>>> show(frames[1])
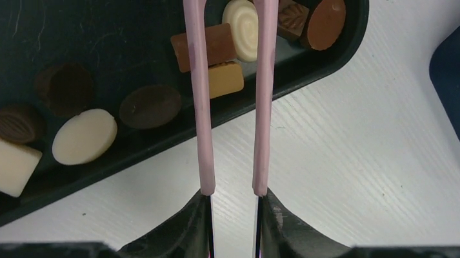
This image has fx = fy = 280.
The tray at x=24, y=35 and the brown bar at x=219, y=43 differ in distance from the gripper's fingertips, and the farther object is the tray.
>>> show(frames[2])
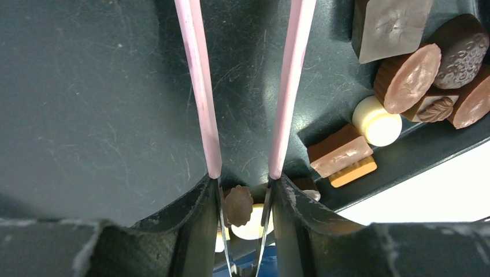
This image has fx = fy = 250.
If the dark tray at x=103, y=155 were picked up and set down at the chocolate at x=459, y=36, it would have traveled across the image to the right.
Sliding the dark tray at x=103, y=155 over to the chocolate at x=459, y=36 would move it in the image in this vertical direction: up.
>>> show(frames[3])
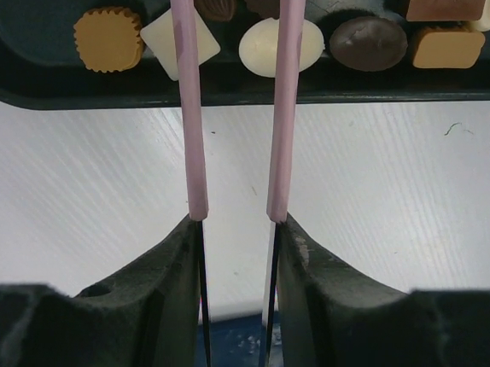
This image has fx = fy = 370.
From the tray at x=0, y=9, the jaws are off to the right as seen in the photo.
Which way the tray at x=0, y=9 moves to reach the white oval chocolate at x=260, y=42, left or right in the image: right.
